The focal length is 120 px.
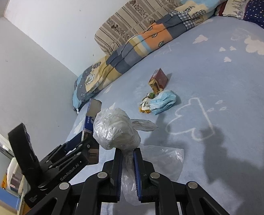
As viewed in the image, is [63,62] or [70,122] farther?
[63,62]

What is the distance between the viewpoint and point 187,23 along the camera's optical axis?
585 mm

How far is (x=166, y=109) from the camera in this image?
33.8 cm

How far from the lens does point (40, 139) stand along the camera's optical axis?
74.0 centimetres

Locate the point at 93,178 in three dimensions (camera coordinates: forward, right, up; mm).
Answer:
(67, -24, -46)

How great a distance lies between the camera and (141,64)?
75.8cm

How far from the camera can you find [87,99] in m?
1.079

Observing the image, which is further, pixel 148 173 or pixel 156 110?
pixel 156 110

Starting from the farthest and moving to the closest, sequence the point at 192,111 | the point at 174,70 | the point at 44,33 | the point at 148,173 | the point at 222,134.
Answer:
the point at 44,33 > the point at 174,70 > the point at 192,111 > the point at 222,134 > the point at 148,173

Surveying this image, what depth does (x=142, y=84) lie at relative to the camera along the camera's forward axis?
55.6 centimetres

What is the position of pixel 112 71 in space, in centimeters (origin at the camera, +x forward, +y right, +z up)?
(89.8, -14.2, 27.2)

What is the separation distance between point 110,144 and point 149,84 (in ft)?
1.043

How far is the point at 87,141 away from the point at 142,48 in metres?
0.735

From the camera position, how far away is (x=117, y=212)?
216 millimetres

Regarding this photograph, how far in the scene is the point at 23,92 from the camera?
74.5 centimetres

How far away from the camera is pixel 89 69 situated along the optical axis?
3.833ft

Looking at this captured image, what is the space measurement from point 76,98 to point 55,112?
23.9 cm

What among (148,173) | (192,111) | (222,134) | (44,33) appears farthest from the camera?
(44,33)

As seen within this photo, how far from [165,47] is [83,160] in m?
0.741

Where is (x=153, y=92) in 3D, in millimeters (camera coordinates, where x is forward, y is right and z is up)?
(425, 73, 53)

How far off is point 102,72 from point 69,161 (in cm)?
85.9

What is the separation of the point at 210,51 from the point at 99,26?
1021 mm

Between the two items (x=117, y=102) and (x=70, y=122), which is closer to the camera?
(x=117, y=102)
